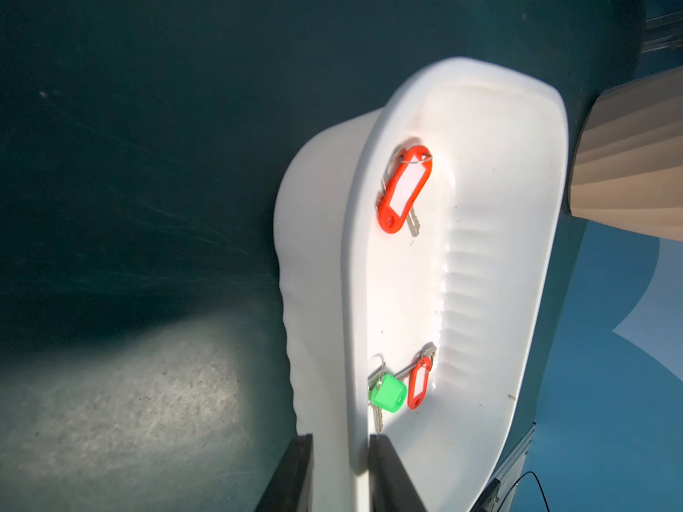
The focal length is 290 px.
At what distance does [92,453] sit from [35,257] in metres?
0.069

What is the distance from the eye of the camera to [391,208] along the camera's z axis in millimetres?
155

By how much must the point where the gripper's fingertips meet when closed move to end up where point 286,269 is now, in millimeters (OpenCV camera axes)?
(-23, -49, 27)

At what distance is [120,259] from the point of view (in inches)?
3.71

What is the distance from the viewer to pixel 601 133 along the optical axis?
34.6cm

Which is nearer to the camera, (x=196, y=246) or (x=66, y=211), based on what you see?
(x=66, y=211)

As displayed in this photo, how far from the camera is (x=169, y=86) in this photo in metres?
0.093

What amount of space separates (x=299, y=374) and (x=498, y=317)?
140mm

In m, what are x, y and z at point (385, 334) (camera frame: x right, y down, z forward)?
(0.029, 0.049, 0.185)

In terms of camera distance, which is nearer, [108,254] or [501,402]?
[108,254]

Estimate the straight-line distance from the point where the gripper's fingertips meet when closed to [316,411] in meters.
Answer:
0.021

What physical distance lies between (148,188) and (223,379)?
0.262ft

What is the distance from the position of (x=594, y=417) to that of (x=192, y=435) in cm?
72.5

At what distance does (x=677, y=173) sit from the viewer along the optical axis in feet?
0.979

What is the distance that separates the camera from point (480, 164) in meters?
0.168

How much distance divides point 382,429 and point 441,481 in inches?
2.24

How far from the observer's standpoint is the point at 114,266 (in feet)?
0.308

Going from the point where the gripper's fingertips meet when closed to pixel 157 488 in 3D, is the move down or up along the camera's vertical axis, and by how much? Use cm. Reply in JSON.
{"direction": "down", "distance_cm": 3.8}

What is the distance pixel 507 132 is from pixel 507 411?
0.561 ft

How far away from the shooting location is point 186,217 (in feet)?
0.342

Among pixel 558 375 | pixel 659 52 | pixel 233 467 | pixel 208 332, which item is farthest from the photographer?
pixel 558 375

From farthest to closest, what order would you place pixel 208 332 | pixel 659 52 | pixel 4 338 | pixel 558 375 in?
pixel 558 375
pixel 659 52
pixel 208 332
pixel 4 338

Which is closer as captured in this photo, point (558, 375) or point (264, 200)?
point (264, 200)

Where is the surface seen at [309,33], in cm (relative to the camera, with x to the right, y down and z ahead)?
(-1.3, -8.3, 11.8)

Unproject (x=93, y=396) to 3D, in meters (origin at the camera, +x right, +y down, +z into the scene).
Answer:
(-0.086, 0.046, 0.097)

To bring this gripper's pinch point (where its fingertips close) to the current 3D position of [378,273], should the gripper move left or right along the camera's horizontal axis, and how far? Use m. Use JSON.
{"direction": "right", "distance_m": 0.022}

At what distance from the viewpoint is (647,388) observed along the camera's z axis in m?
0.481
